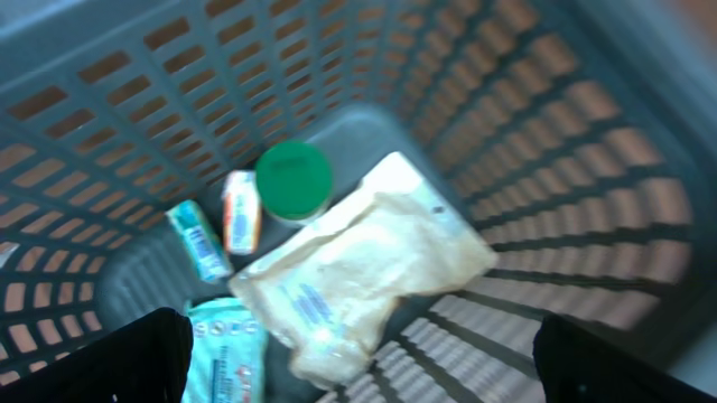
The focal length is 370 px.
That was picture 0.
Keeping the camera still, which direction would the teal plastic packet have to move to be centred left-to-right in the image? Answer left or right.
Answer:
right
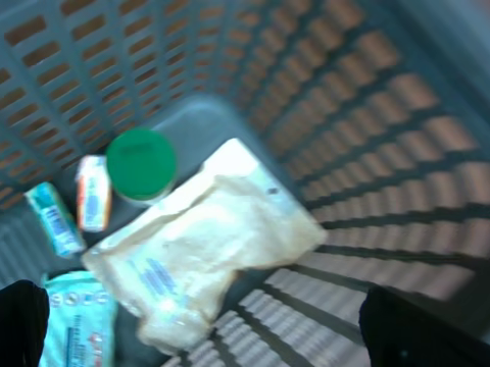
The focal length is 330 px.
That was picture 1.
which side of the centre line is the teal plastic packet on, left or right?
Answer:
left
